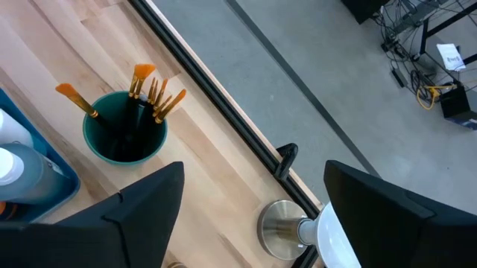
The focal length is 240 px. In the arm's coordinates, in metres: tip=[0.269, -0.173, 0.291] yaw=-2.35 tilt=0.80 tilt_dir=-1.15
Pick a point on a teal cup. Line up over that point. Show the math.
Teal cup: at (109, 104)
Going straight down, the gripper lands at: (175, 210)
Gap right in the image ≈ -0.100 m
Gap up in the image ≈ 0.108 m
Image right, in the arm's axes = (cos(yaw), sin(yaw)) = (cos(-2.35), sin(-2.35)) = (-0.703, -0.711)
Image up, in the arm's axes = (-sin(yaw), cos(yaw)) = (0.711, -0.703)
Move = gap right × image right + gap up × image up = -0.100 × (-0.703, -0.711) + 0.108 × (0.711, -0.703) = (0.147, -0.005) m
New position = tip + move = (0.269, -0.173) + (0.147, -0.005) = (0.416, -0.178) m
Distance to move = √(0.147² + (-0.005)²) = 0.147 m
Lined up to begin with (within 0.02 m)? 0.147 ≥ 0.02, so no
